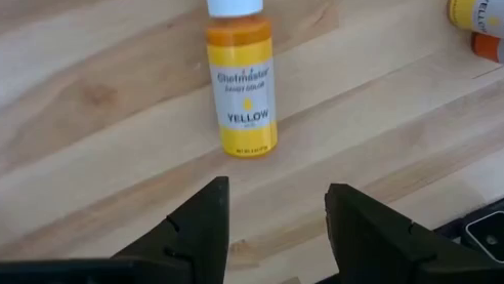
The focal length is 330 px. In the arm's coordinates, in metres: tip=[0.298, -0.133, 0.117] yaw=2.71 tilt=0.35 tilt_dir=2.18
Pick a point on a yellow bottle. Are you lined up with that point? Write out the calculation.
Yellow bottle: at (241, 92)
Going straight down, the gripper lands at: (227, 101)
Error right in the image ≈ 0.006 m
Error up in the image ≈ 0.005 m
Image right, in the arm's axes = (cos(yaw), sin(yaw)) = (cos(2.71), sin(2.71)) = (-0.908, 0.418)
Image up, in the arm's axes = (-sin(yaw), cos(yaw)) = (-0.418, -0.908)
Move = error right · image right + error up · image up = 0.006 · (-0.908, 0.418) + 0.005 · (-0.418, -0.908) = (-0.008, -0.002) m
Goal = tip + move = (0.298, -0.133) + (-0.008, -0.002) = (0.290, -0.135) m
Length of the move = √((-0.008)² + (-0.002)²) = 0.008 m
Lined up (within 0.02 m)? 0.008 < 0.02, so yes
